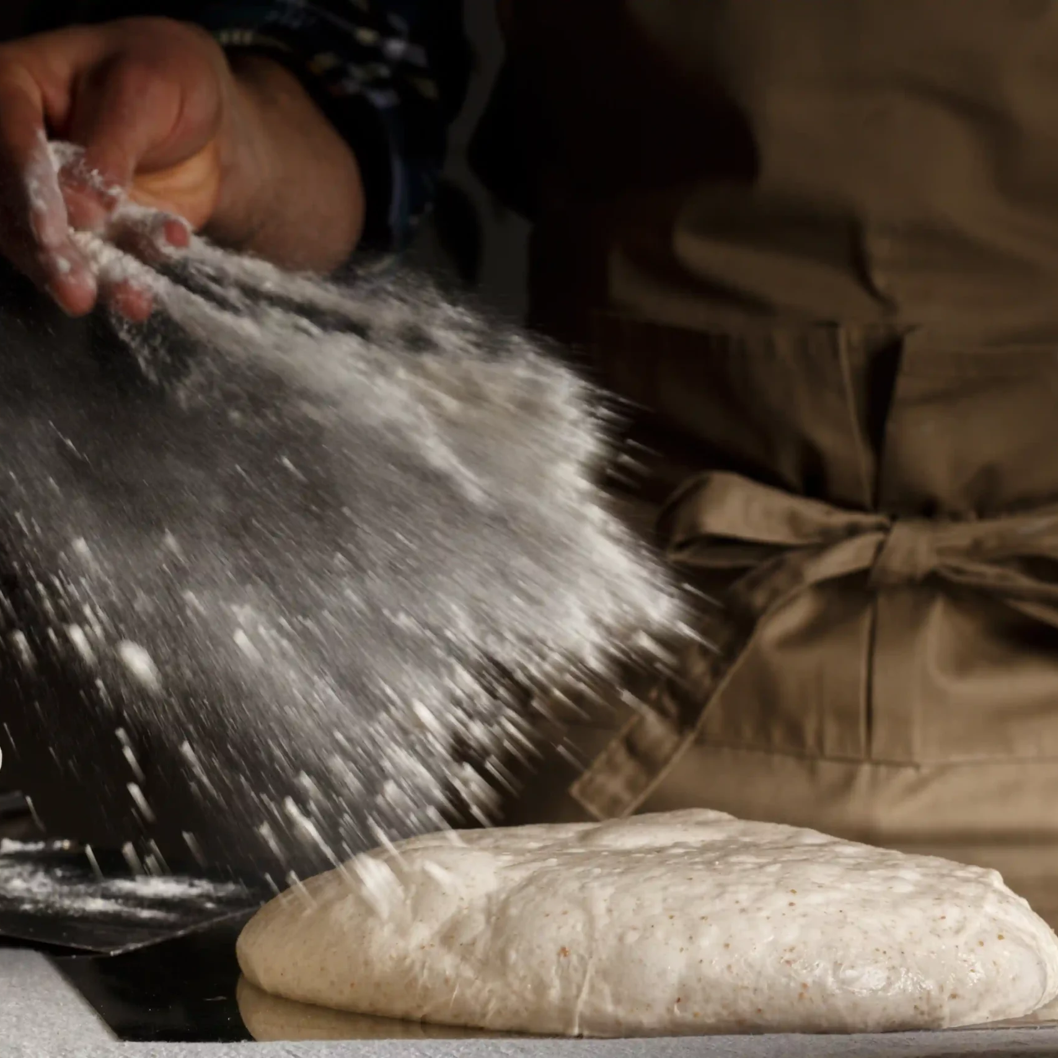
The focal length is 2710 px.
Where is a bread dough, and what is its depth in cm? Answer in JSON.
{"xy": [656, 931], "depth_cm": 89.3}
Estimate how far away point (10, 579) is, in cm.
120.6
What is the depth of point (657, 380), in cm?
115.3
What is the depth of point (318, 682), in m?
1.184
